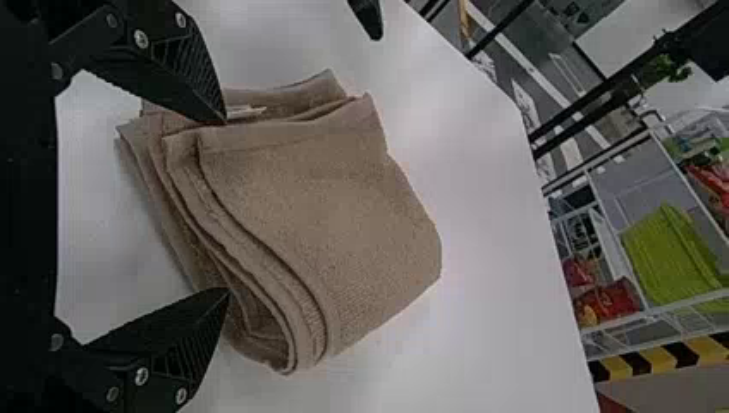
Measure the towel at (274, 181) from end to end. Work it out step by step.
Physical size ≈ 18.7 cm
Opposite edges: (231, 92), (354, 342)
Apparent size = sqrt((354 - 231)^2 + (342 - 92)^2) = 279 px
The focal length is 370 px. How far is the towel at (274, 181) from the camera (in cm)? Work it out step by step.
Distance = focal length * physical size / apparent size = 370 * 18.7 / 279 = 24.8 cm
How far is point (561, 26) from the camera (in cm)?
957.1
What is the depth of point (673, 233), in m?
1.272
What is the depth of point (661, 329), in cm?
151.5
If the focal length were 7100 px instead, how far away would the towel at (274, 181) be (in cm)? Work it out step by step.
Distance = focal length * physical size / apparent size = 7100 * 18.7 / 279 = 475.9 cm
